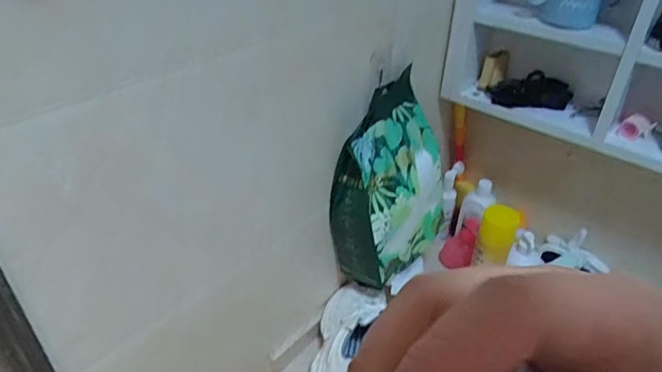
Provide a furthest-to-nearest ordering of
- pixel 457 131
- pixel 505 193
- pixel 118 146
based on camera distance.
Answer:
pixel 505 193
pixel 457 131
pixel 118 146

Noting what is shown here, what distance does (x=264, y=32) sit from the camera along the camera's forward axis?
630mm

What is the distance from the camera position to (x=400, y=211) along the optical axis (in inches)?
30.84

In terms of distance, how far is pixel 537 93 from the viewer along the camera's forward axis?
810mm

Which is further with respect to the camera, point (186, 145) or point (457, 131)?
point (457, 131)

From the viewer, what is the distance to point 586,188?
977 millimetres

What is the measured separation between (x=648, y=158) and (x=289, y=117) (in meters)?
0.515

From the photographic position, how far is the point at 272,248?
87.7cm

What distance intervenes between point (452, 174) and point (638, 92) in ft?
1.335

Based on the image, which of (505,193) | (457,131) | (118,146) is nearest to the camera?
(118,146)

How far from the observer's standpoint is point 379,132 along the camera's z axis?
755mm

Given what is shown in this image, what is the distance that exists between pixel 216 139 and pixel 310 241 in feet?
0.834

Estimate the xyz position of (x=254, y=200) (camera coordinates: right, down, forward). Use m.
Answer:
(-0.130, 0.026, 0.834)

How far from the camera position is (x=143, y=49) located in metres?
0.667

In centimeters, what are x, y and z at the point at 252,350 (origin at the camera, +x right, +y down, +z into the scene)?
(-15.6, 32.5, 96.6)

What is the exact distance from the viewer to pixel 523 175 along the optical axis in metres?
1.001

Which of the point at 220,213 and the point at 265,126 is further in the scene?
the point at 220,213

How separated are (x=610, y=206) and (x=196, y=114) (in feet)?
2.832

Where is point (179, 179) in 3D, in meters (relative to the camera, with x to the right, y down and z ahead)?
(-0.248, -0.010, 0.797)

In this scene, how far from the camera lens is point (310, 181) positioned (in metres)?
0.816

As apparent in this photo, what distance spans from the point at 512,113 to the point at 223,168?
48.2cm

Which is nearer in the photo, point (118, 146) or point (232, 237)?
point (118, 146)

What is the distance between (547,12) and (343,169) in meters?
0.361
